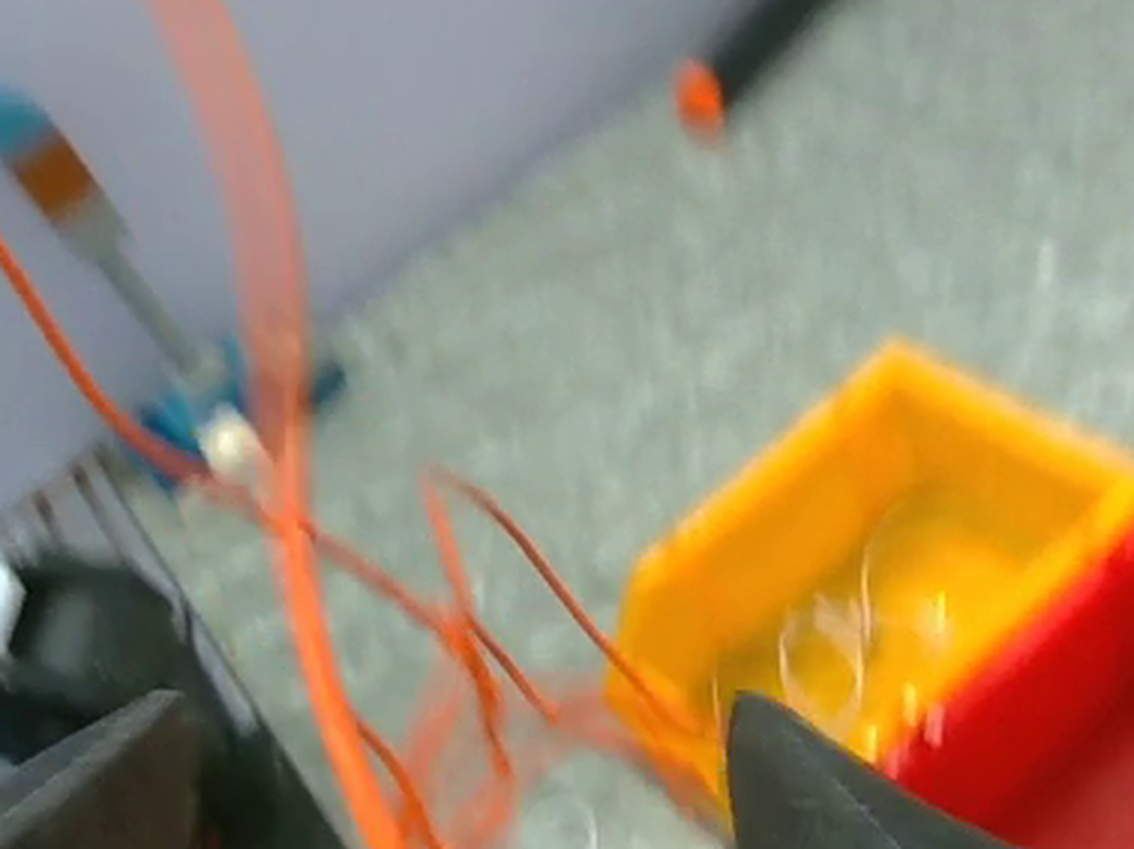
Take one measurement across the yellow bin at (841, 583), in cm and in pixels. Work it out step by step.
True span ≈ 18.6 cm
Edge pixels: (652, 754), (1036, 414)
Span in the image = √((1036 − 652)² + (754 − 414)²) = 513 px
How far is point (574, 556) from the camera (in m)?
0.569
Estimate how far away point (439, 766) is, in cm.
52.6
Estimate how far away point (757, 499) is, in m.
0.455
